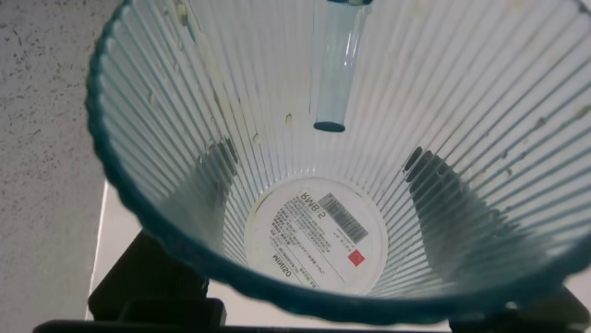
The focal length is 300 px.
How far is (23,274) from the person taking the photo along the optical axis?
1.179 feet

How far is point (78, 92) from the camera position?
0.854 feet

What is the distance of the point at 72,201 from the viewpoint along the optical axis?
35.5cm

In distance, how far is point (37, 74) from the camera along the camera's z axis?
216 mm

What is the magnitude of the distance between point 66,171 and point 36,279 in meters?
0.195

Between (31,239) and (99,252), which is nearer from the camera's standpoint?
(31,239)

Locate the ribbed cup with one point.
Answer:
(314, 102)

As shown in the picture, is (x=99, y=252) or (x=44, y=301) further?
(x=99, y=252)

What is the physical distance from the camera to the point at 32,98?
225 millimetres

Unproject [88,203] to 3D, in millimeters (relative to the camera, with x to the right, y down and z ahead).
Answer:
(-271, 45, 393)

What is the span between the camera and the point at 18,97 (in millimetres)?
214

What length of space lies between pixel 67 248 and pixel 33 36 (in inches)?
13.01

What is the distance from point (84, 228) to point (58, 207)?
10.3 centimetres

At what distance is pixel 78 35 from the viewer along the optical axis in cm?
22.6

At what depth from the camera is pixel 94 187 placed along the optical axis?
384 millimetres

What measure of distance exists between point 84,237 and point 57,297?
0.142 metres

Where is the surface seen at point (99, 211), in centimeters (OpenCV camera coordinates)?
(-28.3, 6.0, 43.4)
